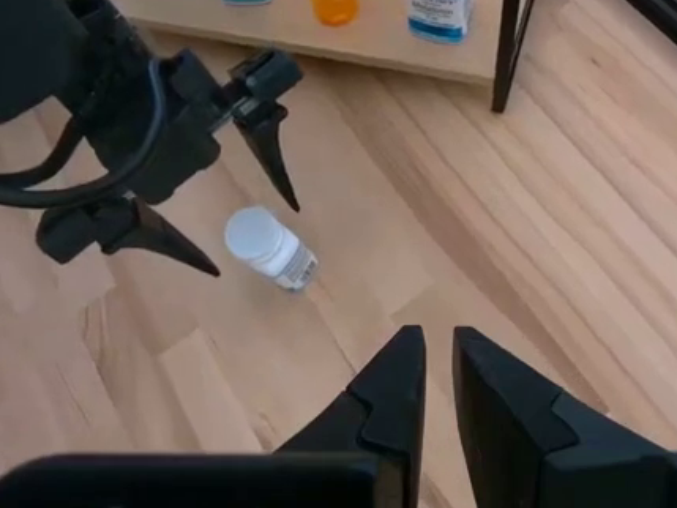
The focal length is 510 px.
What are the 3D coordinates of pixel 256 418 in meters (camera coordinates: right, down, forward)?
(-0.063, 0.130, 0.411)

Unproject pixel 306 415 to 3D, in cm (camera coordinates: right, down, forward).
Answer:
(-2.3, 12.6, 40.2)

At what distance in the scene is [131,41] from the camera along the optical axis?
0.924 feet

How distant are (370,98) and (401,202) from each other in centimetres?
10.9

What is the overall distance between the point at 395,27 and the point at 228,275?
256mm

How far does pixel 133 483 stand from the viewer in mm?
37

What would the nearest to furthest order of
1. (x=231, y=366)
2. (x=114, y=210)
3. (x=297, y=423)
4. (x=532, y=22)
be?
1. (x=114, y=210)
2. (x=297, y=423)
3. (x=231, y=366)
4. (x=532, y=22)

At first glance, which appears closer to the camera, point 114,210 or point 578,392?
point 114,210

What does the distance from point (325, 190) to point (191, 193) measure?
0.416 ft

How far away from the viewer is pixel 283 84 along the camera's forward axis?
311 millimetres

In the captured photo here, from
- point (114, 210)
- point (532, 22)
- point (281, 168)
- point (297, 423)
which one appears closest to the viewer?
point (114, 210)

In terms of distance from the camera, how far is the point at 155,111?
0.259m

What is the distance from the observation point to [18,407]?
1.521 feet

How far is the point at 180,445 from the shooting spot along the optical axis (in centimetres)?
41.9

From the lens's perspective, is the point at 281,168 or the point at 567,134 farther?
the point at 567,134

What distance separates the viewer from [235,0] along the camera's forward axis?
1.577 ft

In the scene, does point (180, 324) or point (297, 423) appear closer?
point (297, 423)

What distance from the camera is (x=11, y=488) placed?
3.8 centimetres

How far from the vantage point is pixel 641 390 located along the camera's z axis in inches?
13.73

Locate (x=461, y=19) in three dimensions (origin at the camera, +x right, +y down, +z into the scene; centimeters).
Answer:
(9.7, -18.4, 39.4)

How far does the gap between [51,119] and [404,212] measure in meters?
0.381

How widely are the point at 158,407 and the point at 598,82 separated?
463 millimetres

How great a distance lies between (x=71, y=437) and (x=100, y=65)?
12.43 inches
